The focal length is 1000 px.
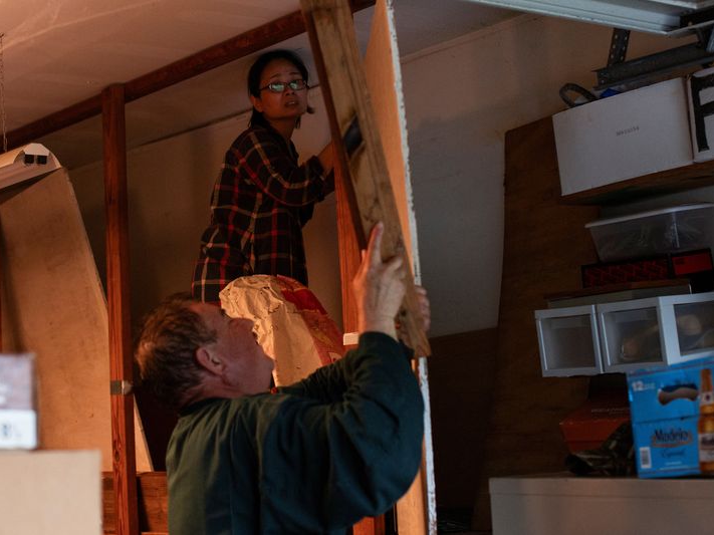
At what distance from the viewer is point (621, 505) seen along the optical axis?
7.50ft

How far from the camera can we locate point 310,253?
4916 millimetres

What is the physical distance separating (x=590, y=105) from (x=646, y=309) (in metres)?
0.74

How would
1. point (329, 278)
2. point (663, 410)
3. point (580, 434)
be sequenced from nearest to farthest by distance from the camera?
point (663, 410) → point (580, 434) → point (329, 278)

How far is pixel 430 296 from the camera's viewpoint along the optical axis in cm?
431

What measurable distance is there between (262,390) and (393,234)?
60 cm

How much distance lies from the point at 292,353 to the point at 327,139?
1.64 metres

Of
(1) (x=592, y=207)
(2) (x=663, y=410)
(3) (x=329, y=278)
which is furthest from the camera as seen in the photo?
(3) (x=329, y=278)

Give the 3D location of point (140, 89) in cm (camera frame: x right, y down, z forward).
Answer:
(-98, -80, 453)

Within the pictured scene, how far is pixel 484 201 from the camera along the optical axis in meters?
4.14

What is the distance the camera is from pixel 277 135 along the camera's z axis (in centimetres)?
424

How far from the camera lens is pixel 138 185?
5.86 meters

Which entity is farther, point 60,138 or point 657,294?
point 60,138

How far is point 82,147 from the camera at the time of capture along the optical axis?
573 cm

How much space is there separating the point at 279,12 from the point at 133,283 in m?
2.54

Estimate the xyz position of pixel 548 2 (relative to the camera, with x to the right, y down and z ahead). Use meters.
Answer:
(0.50, -0.70, 2.63)

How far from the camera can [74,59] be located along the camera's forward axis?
420 centimetres

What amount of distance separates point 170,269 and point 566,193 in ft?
9.54

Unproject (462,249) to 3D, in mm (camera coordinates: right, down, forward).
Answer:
(444, -76, 4219)

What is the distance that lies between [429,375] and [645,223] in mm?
1265

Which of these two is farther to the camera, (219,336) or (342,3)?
(219,336)

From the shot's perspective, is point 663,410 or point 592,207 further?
point 592,207

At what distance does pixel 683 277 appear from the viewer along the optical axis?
3.16 m
